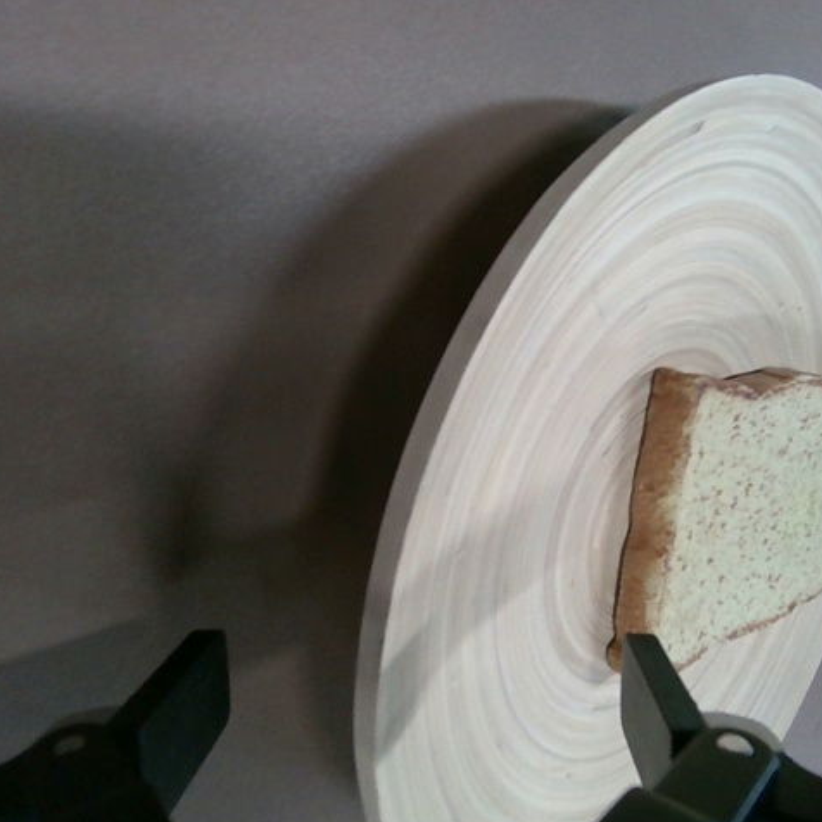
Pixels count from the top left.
in-plane offset from the gripper axis to the bread at (x=755, y=460): right 12.1 centimetres, up 3.9 centimetres
the bread at (x=755, y=460) offset from fingertips along pointing direction: 9.7 centimetres
